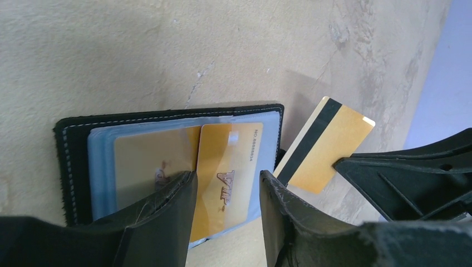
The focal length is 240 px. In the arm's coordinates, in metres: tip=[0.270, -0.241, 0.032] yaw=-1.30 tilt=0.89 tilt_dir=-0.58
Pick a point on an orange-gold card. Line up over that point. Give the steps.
Orange-gold card: pixel (230, 141)
Going straight down, the gripper lands at: (210, 167)
Offset right in the picture ≈ 0.017 m
Offset up in the picture ≈ 0.015 m
Picture right, in the arm's axes = (cos(yaw), sin(yaw)) = (cos(-1.30), sin(-1.30)) = (0.267, -0.964)
Picture up, in the arm's axes = (-sin(yaw), cos(yaw)) = (0.964, 0.267)
Move = offset right × picture right + offset up × picture up = 0.017 × (0.267, -0.964) + 0.015 × (0.964, 0.267) = (0.019, -0.012) m
Target = tip + move = (0.270, -0.241) + (0.019, -0.012) = (0.289, -0.253) m
Length of the move = √(0.019² + (-0.012)²) = 0.022 m
Lined up before moving (within 0.02 m)? 0.022 ≥ 0.02, so no
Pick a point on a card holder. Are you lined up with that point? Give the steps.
Card holder: pixel (73, 128)
Going straight down, the gripper lands at: (210, 167)
Offset right in the picture ≈ -0.071 m
Offset up in the picture ≈ 0.039 m
Picture right, in the arm's axes = (cos(yaw), sin(yaw)) = (cos(-1.30), sin(-1.30)) = (0.267, -0.964)
Picture up, in the arm's axes = (-sin(yaw), cos(yaw)) = (0.964, 0.267)
Move = offset right × picture right + offset up × picture up = -0.071 × (0.267, -0.964) + 0.039 × (0.964, 0.267) = (0.019, 0.079) m
Target = tip + move = (0.270, -0.241) + (0.019, 0.079) = (0.289, -0.162) m
Length of the move = √(0.019² + 0.079²) = 0.081 m
Lined up (within 0.02 m)? 0.081 ≥ 0.02, so no
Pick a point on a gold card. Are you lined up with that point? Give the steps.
Gold card: pixel (156, 154)
Going straight down, the gripper lands at: (210, 167)
Offset right in the picture ≈ -0.035 m
Offset up in the picture ≈ 0.019 m
Picture right, in the arm's axes = (cos(yaw), sin(yaw)) = (cos(-1.30), sin(-1.30)) = (0.267, -0.964)
Picture up, in the arm's axes = (-sin(yaw), cos(yaw)) = (0.964, 0.267)
Move = offset right × picture right + offset up × picture up = -0.035 × (0.267, -0.964) + 0.019 × (0.964, 0.267) = (0.009, 0.039) m
Target = tip + move = (0.270, -0.241) + (0.009, 0.039) = (0.279, -0.202) m
Length of the move = √(0.009² + 0.039²) = 0.040 m
Lined up (within 0.02 m)? 0.040 ≥ 0.02, so no
